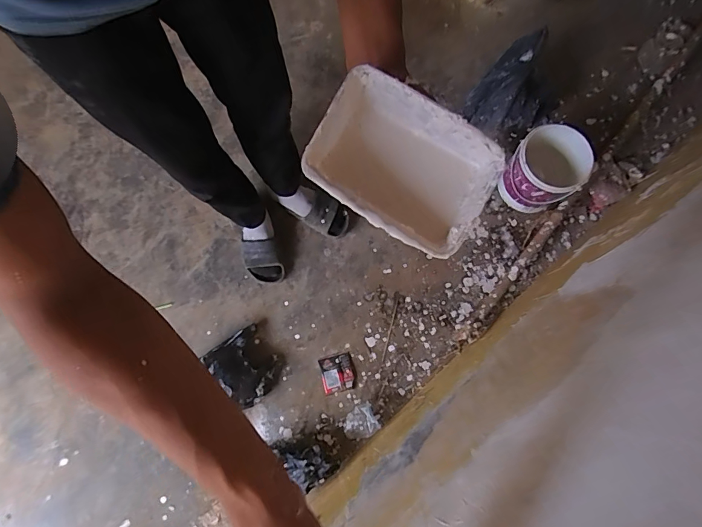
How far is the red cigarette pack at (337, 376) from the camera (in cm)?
111.7
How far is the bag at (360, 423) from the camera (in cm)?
105.8
